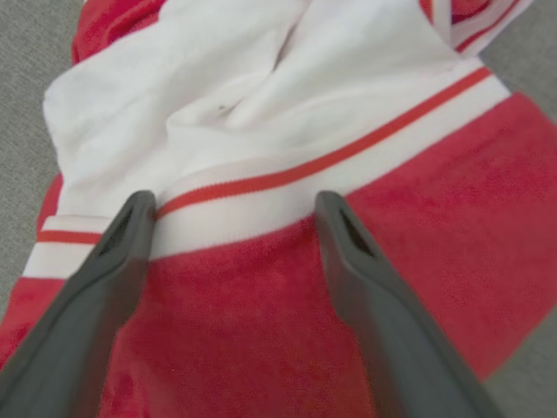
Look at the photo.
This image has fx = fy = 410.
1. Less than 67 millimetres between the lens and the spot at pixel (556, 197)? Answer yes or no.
No.
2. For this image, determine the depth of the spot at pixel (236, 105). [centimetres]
Approx. 11.3 centimetres.
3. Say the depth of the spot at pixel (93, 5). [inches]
Approx. 4.8 inches.
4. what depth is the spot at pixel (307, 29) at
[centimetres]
Approx. 11.1 centimetres.
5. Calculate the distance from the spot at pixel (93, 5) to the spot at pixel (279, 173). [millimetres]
Approx. 87 millimetres.
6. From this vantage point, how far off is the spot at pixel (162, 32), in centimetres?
Approx. 10.7 centimetres.
